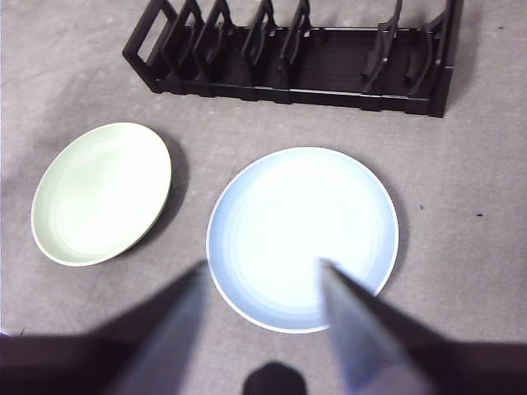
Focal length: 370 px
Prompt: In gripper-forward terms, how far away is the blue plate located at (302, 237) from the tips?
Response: 24.6 centimeters

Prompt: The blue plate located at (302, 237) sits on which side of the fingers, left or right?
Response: right

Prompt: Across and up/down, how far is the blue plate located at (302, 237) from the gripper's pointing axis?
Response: right by 3.6 centimeters, then down by 11.6 centimeters

